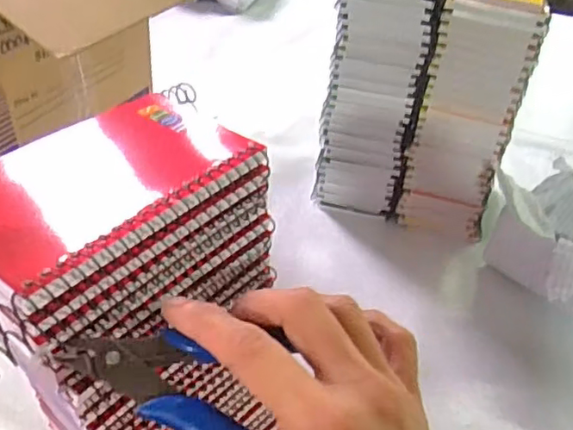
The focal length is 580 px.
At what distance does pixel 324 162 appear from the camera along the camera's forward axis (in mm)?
665

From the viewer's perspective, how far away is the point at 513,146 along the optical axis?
0.896 m

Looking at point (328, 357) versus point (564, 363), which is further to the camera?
point (564, 363)

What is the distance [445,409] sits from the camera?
0.504m

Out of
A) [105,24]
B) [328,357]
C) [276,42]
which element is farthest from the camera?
[276,42]

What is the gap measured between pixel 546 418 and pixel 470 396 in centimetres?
6.3

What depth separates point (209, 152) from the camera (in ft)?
2.516

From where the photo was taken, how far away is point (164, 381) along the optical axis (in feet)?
0.706

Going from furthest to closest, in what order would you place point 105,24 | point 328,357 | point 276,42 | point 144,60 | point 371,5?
point 276,42 → point 144,60 → point 371,5 → point 105,24 → point 328,357

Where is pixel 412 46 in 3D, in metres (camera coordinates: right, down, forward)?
(0.123, -0.165, 0.551)

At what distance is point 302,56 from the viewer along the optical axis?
3.233 ft

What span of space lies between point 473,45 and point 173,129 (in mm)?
337

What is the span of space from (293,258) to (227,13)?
683 millimetres

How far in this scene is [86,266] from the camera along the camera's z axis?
0.217 m

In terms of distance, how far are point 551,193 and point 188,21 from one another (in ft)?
2.461

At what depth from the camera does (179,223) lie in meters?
0.250

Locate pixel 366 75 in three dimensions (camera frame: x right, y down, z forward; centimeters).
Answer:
(8.3, -14.5, 58.5)

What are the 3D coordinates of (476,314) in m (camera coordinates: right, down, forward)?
(0.190, 0.099, 0.579)

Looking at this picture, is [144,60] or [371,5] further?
[144,60]

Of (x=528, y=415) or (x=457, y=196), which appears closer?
(x=528, y=415)

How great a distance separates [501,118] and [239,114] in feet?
1.271

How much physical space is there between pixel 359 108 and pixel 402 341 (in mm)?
396

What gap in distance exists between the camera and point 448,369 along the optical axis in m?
0.532
